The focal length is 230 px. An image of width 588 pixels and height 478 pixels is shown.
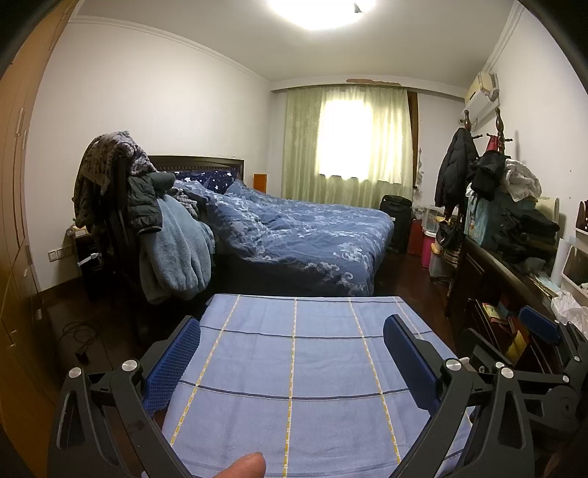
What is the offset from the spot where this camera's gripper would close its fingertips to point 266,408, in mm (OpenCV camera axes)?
(-36, 203, 153)

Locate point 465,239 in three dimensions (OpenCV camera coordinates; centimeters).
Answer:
(121.8, -9.4, 121.1)

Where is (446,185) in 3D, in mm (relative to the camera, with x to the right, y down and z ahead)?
(1206, -519, 1377)

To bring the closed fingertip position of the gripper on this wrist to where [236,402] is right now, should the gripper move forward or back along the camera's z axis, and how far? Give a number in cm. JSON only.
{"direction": "forward", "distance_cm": 15.7}

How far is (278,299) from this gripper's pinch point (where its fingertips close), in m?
0.496

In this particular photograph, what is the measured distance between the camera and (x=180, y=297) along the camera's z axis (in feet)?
2.478

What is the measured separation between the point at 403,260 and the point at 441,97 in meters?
2.538

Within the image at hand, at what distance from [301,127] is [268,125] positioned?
0.587 metres

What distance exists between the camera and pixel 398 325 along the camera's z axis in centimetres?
9.9

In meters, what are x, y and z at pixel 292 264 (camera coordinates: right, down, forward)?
(0.009, 0.043, 0.799)

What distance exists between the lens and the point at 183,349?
0.098m

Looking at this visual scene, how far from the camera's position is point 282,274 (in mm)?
812

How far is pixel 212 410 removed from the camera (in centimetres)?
26.5

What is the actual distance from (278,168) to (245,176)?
2.139 feet

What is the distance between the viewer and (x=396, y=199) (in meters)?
2.690

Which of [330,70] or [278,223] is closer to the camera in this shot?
[278,223]

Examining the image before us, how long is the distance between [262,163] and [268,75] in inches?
61.42

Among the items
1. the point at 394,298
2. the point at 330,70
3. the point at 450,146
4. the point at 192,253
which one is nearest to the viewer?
the point at 394,298

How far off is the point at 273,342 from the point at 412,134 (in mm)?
3332

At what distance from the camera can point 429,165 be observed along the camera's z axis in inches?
101.05

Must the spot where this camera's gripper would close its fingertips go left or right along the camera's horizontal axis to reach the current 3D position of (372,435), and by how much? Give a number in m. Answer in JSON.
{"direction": "right", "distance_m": 0.119}

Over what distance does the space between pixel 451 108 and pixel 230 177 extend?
10.830ft

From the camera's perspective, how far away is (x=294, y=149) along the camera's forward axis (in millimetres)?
3377

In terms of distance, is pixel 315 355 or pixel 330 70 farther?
pixel 330 70

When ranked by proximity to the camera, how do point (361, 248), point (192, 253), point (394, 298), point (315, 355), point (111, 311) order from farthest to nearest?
point (111, 311)
point (361, 248)
point (192, 253)
point (394, 298)
point (315, 355)

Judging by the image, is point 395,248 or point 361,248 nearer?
point 361,248

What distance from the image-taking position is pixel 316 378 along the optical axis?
0.350 metres
